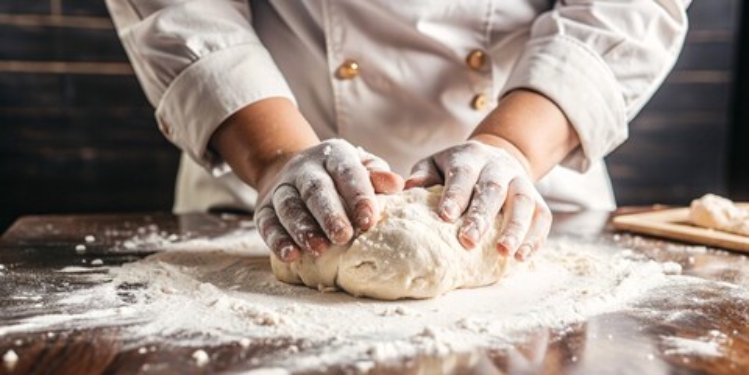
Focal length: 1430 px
From the image, the width of the cuff of sleeve seen at (216, 97) is estimated at 12 cm.
The piece of dough seen at (401, 255) sits 111 cm from the camera.
End to end, the piece of dough seen at (401, 255) spans about 18 cm.
